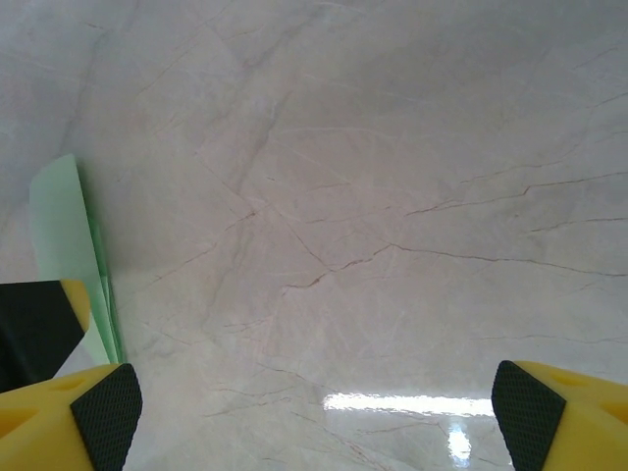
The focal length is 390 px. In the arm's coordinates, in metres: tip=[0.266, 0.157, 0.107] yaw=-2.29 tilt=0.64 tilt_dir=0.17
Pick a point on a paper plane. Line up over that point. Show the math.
Paper plane: at (61, 221)
Spot straight below the gripper: (422, 298)
Offset right in the image ≈ -0.308 m
Offset up in the image ≈ 0.036 m
Image right, in the arm's axes = (cos(yaw), sin(yaw)) = (cos(-2.29), sin(-2.29)) = (-0.659, -0.752)
Image up, in the arm's axes = (-sin(yaw), cos(yaw)) = (0.752, -0.659)
Move = offset right × image right + offset up × image up = -0.308 × (-0.659, -0.752) + 0.036 × (0.752, -0.659) = (0.230, 0.208) m
New position = tip + move = (0.266, 0.157) + (0.230, 0.208) = (0.496, 0.365) m
Length of the move = √(0.230² + 0.208²) = 0.310 m
Lined up to begin with (within 0.02 m)? 0.310 ≥ 0.02, so no
